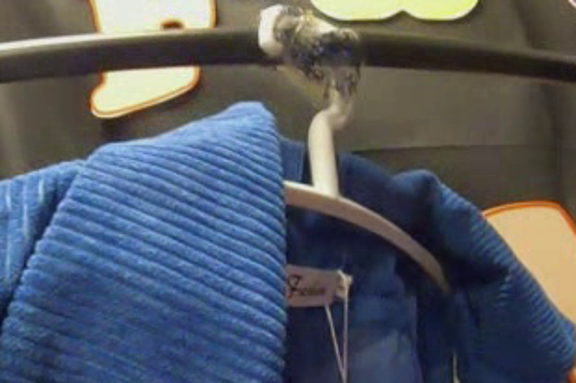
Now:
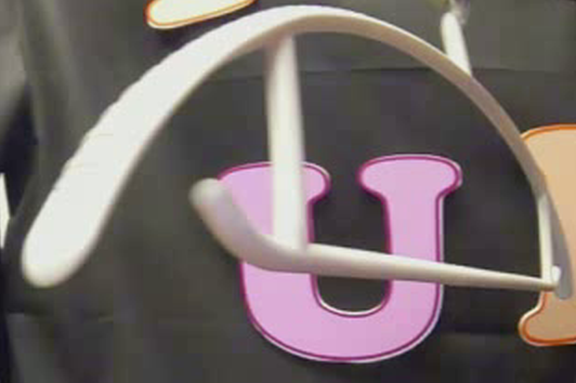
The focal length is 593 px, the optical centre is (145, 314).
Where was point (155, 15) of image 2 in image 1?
[98, 104]
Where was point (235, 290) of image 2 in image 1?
out of view
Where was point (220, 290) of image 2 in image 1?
out of view
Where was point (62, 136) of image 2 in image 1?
hidden
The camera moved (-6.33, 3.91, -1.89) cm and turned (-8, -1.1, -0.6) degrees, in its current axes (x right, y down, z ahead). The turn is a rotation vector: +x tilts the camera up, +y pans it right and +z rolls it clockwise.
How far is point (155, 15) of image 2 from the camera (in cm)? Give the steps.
Match in image 1: (98, 104)
Lens distortion: too large to triangulate
Estimated depth: about 77.6 cm
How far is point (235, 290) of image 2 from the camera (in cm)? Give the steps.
Match in image 1: out of view, so can't triangulate
Estimated depth: about 79.2 cm
